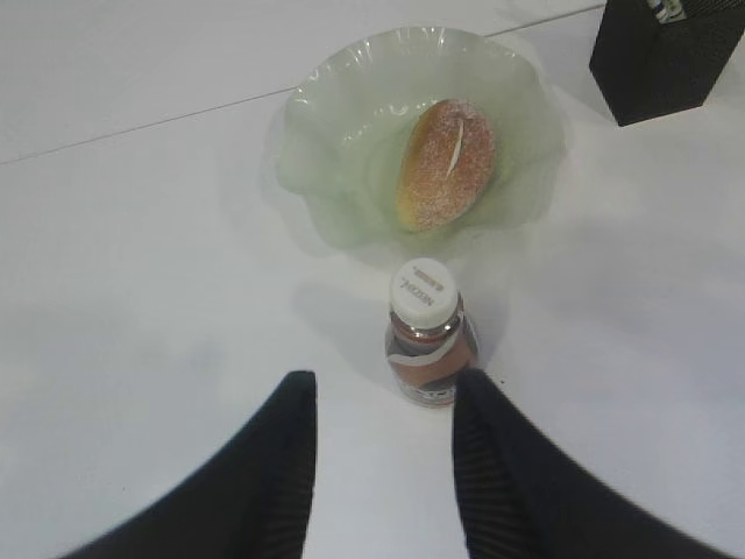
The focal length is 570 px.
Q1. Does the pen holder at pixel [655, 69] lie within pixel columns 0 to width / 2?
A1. no

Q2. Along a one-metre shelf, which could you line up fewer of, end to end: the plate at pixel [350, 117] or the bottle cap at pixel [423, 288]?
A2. the plate

